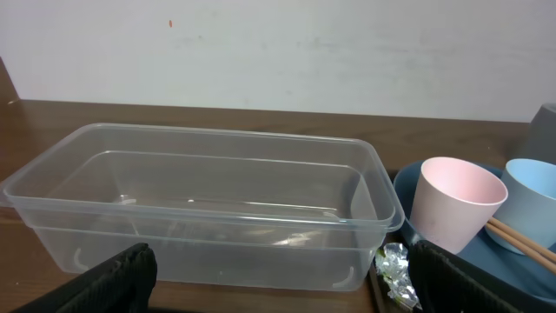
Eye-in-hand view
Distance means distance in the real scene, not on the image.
range point <219, 293> to point <475, 145> = 52.3 centimeters
point <288, 207> observed depth = 35.5 centimeters
closer to viewer point <99, 195> vs point <81, 207> = point <81, 207>
